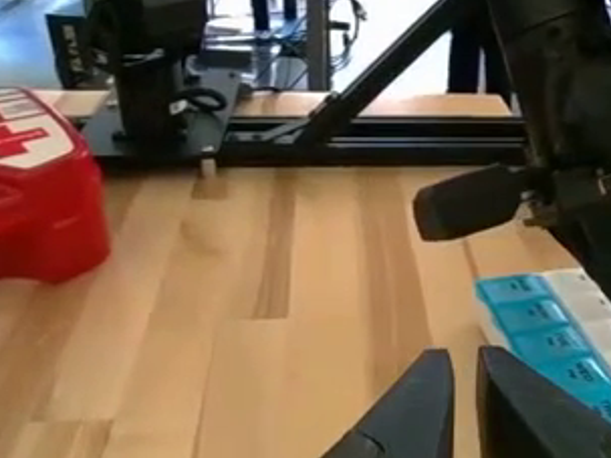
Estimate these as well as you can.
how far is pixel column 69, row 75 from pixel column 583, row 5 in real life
2554 mm
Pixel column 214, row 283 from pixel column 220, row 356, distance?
79 mm
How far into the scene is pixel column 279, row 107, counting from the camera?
754 mm
